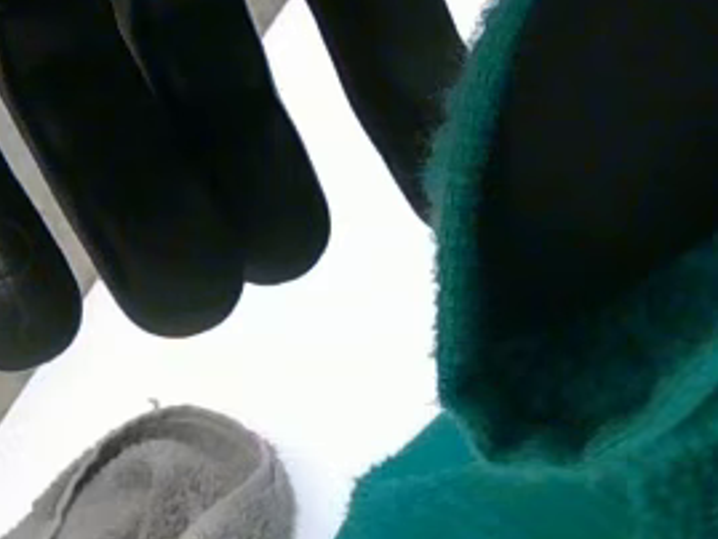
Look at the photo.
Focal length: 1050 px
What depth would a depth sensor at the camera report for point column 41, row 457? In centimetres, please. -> The z-distance from the camera to point column 41, row 457 is 53.4 centimeters.
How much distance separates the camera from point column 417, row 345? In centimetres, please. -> The depth at point column 417, row 345 is 34.3 centimeters.
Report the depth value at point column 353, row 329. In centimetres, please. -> Seen from the camera, point column 353, row 329 lies at a depth of 37.6 centimeters.
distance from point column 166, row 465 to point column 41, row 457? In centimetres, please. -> Taking depth into account, point column 166, row 465 and point column 41, row 457 are 21.2 centimeters apart.
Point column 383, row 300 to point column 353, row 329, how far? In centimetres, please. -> A string stretched from point column 383, row 300 to point column 353, row 329 would measure 1.5 centimeters.
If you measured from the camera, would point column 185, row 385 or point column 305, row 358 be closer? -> When point column 185, row 385 and point column 305, row 358 are compared by distance to the camera, the closer is point column 305, row 358.
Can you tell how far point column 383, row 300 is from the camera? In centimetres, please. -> Looking through the camera, point column 383, row 300 is about 37.4 centimeters away.
